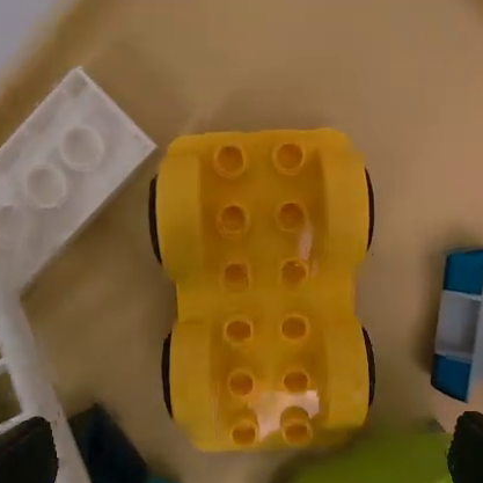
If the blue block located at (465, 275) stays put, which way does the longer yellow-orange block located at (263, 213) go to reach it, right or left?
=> Right.
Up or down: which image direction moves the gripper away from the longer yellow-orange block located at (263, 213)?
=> Down.
